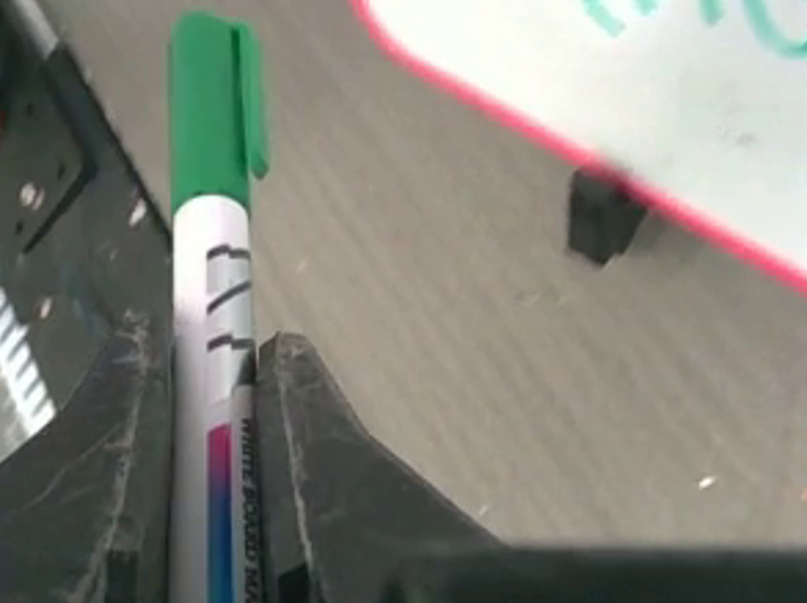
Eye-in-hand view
Q: Is there a capped green marker in view?
A: Yes.
Q: Point to the cap, then give the depth in cm. If something is missing from the image, reply "absent".
A: column 213, row 83, 17.1 cm
